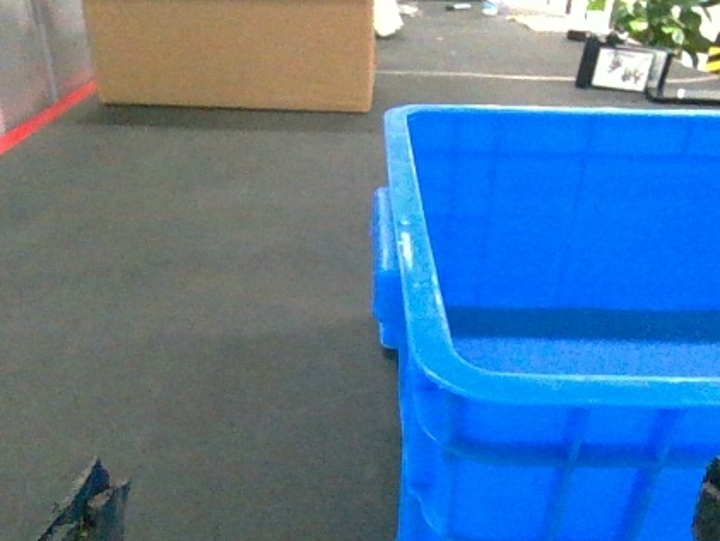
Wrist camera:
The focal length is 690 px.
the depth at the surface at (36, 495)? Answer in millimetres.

approx. 378 millimetres

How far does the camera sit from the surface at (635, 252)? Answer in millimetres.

approx. 536 millimetres

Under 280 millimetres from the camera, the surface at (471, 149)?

no

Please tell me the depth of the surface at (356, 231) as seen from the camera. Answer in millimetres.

approx. 738 millimetres

